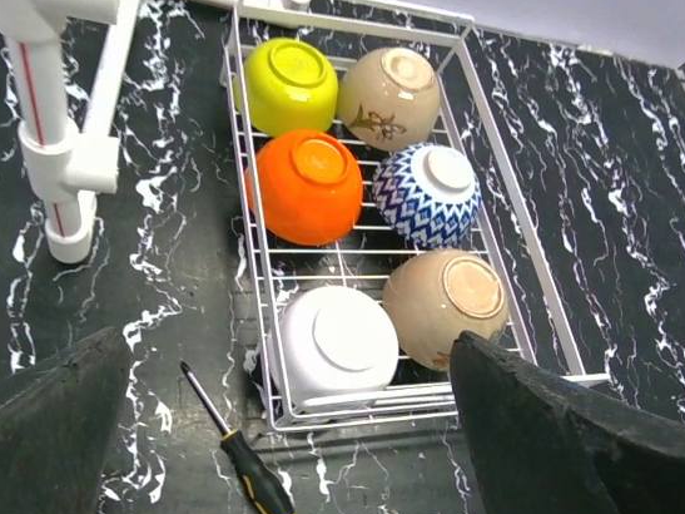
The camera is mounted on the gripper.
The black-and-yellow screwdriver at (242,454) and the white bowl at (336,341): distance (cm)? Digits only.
12.2

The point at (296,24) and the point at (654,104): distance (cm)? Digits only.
59.5

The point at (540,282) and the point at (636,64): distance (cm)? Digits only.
55.4

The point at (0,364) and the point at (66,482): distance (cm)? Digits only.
37.4

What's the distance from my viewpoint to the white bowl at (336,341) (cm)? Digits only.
40.8

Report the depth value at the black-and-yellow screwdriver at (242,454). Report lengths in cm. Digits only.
42.5

